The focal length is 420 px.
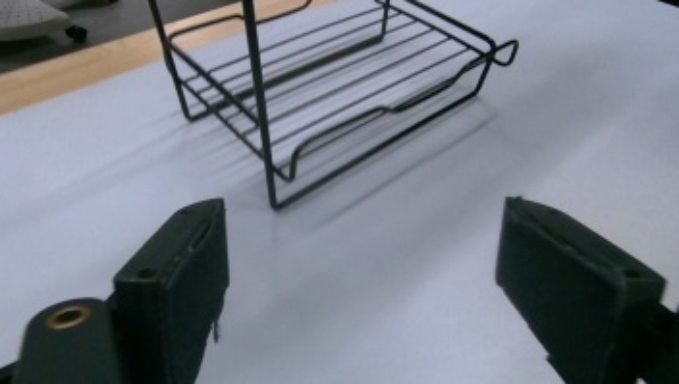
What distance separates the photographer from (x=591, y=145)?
0.302 m

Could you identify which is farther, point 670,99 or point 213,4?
point 213,4

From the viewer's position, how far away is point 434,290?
0.217 metres

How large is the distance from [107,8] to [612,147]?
1.936 m

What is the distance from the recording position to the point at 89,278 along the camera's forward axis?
208 mm

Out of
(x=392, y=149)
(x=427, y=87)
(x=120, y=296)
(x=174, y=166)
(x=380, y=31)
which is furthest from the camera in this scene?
(x=380, y=31)

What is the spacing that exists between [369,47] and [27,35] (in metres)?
1.536

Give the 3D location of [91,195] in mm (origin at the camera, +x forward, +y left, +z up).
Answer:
(245, 150, -2)

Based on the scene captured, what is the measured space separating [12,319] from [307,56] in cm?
28.1

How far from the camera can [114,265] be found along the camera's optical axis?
0.214m

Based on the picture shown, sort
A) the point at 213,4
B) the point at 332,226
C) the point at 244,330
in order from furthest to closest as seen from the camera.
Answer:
the point at 213,4 > the point at 332,226 > the point at 244,330

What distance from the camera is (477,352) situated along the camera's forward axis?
0.641 ft

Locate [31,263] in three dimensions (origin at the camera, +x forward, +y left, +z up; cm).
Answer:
(21.2, 16.3, -3.8)

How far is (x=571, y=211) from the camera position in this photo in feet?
0.849

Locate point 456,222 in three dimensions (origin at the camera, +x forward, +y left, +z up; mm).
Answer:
(248, -68, -18)

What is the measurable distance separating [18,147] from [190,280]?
27.2 centimetres

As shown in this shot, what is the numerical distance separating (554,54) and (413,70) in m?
0.136

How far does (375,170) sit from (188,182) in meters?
0.119

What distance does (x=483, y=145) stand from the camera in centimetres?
29.6

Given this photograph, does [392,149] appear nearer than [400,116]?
Yes

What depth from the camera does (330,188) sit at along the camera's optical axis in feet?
0.856

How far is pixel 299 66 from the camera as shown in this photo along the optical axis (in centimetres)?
35.4
